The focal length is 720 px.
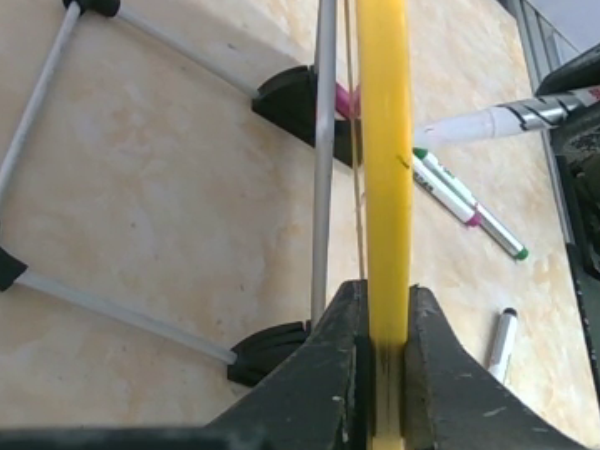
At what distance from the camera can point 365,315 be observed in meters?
0.119

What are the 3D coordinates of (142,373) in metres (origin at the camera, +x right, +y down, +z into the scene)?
(-0.053, 0.051, 0.255)

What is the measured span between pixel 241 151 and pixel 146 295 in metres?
0.102

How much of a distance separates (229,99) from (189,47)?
0.031m

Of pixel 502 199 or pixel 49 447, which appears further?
pixel 502 199

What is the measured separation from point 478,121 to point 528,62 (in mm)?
558

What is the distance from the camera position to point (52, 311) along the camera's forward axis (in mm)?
246

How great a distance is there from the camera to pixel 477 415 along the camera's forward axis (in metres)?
0.085

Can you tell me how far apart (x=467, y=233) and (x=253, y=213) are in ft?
0.569

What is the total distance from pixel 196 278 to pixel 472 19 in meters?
0.481

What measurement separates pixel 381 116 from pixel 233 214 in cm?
23.7

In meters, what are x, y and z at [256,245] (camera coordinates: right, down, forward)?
(-0.018, 0.009, 0.322)

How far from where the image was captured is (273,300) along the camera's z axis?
31.2 centimetres

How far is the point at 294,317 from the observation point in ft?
1.033

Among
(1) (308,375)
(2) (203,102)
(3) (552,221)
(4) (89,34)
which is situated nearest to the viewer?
(1) (308,375)

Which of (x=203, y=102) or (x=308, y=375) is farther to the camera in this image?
(x=203, y=102)

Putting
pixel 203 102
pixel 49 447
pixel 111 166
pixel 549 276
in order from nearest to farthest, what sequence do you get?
pixel 49 447 < pixel 111 166 < pixel 203 102 < pixel 549 276

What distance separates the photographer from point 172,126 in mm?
328

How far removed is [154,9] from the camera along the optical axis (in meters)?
0.364

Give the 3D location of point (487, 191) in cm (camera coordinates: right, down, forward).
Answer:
(13.3, -2.4, 50.1)

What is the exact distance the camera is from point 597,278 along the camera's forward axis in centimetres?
54.0

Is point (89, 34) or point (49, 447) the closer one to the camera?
point (49, 447)

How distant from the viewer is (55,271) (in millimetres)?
255
